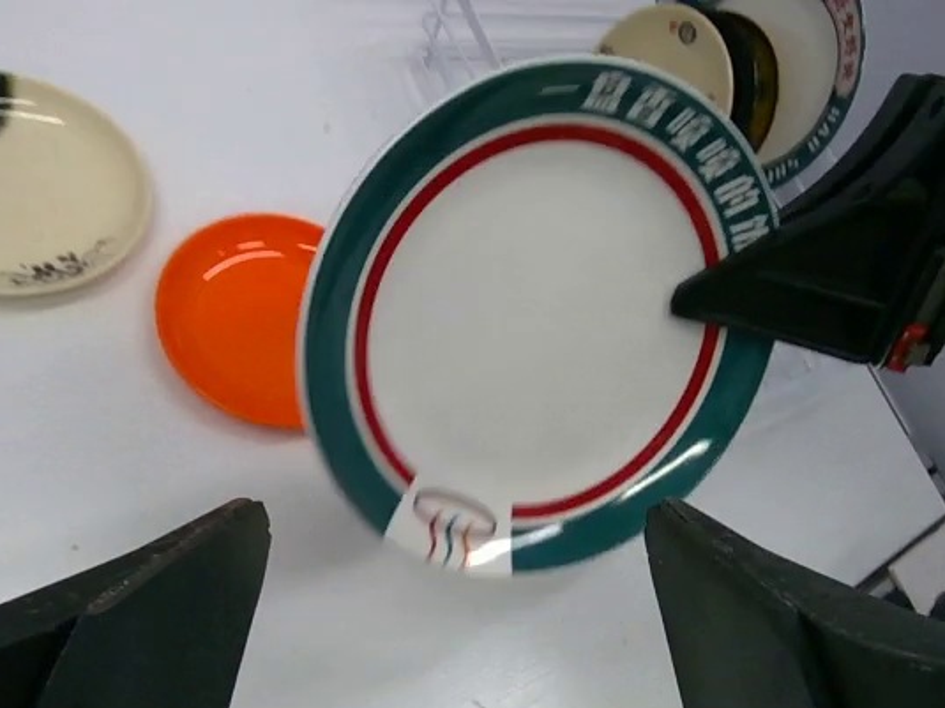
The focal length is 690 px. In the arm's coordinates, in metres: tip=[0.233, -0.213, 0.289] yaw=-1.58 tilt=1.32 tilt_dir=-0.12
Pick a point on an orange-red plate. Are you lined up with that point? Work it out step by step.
Orange-red plate: at (241, 316)
Spot straight below the gripper: (272, 645)
Gap right in the picture ≈ -0.044 m
Gap up in the picture ≈ 0.197 m
Picture right, in the arm's axes = (cos(yaw), sin(yaw)) = (cos(-1.58), sin(-1.58)) = (-0.009, -1.000)
Picture up, in the arm's axes = (-sin(yaw), cos(yaw)) = (1.000, -0.009)
Move = gap right * picture right + gap up * picture up = -0.044 * (-0.009, -1.000) + 0.197 * (1.000, -0.009) = (0.197, 0.042) m
Goal = tip + move = (0.233, -0.213) + (0.197, 0.042) = (0.430, -0.171) m
Distance to move = sqrt(0.197^2 + 0.042^2) = 0.201 m
Lined up (within 0.02 m)? 0.201 >= 0.02, so no
